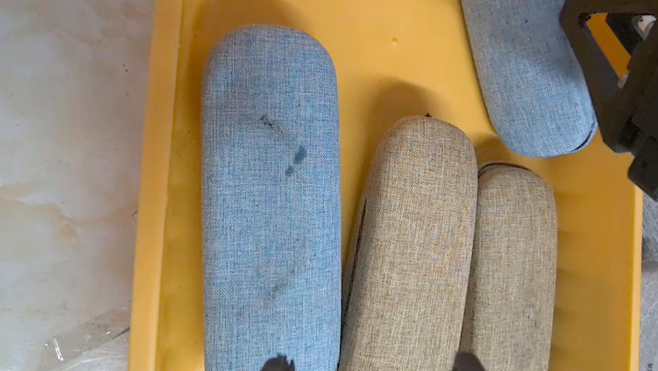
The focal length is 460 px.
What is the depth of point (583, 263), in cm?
26.6
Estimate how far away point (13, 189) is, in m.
0.181
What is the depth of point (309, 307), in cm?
19.5
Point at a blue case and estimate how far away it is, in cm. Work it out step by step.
Location: (271, 154)
Edge pixels: (202, 219), (339, 217)
Size in the image = √((339 − 202)² + (219 − 217)²) = 137 px
Physical size ≈ 5.7 cm
Distance from the camera = focal length × physical size / size in the image = 460 × 5.7 / 137 = 19.1 cm
